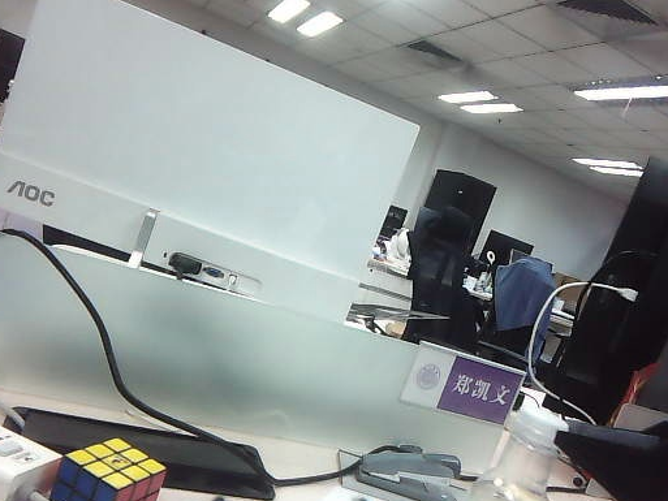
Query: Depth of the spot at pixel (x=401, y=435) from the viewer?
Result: 807 mm
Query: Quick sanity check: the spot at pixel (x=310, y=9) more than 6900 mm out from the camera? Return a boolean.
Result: False
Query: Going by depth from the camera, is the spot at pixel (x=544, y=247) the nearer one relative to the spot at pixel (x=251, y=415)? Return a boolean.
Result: False
